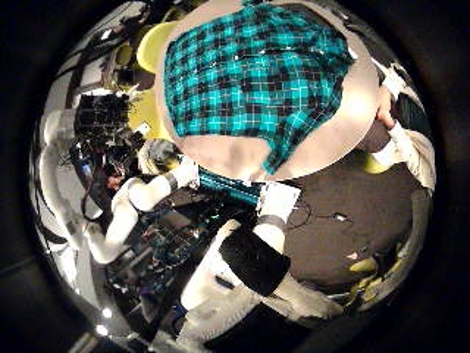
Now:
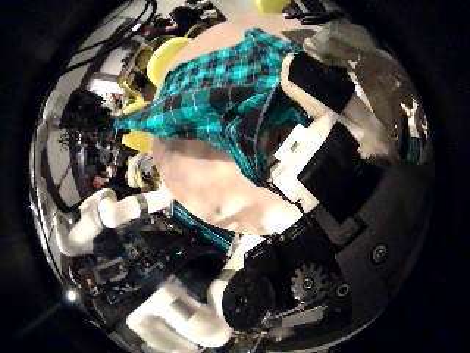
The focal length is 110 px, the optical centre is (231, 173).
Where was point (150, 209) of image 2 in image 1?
[179, 183]
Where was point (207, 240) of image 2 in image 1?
[236, 200]
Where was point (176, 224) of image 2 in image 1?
[203, 194]
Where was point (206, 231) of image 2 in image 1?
[234, 191]
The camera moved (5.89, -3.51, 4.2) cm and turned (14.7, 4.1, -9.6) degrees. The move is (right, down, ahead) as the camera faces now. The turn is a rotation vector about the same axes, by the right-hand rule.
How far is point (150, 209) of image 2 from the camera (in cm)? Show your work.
Same point in image 1: (179, 183)
Lens distortion: too large to triangulate
Estimated depth ≈ 40.4 cm
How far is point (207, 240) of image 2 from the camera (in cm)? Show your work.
Same point in image 1: (236, 200)
Lens distortion: too large to triangulate
Estimated depth ≈ 42.4 cm
